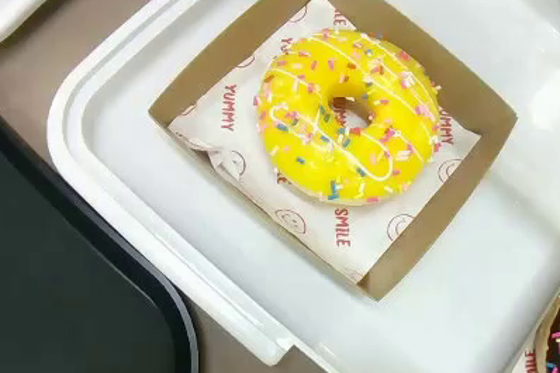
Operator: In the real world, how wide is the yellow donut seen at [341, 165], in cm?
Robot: I'd say 8.6 centimetres.
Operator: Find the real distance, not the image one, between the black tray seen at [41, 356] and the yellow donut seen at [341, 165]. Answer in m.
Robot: About 0.183 metres, straight-line.
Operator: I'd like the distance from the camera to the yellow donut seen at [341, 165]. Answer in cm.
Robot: It's 22.9 centimetres away.
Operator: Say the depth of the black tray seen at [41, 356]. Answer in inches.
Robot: 9.1 inches.
